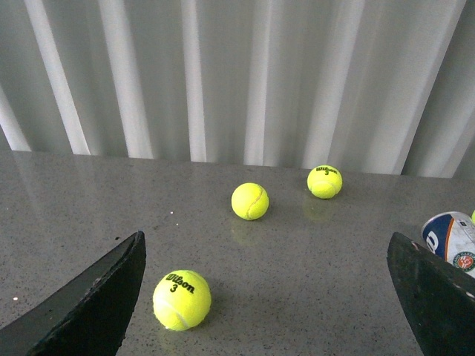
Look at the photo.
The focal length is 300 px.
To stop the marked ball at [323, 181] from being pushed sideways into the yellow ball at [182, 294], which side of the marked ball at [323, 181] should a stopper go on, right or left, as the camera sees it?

left

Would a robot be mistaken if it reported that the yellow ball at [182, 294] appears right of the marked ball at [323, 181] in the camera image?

yes

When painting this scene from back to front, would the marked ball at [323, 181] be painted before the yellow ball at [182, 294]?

yes

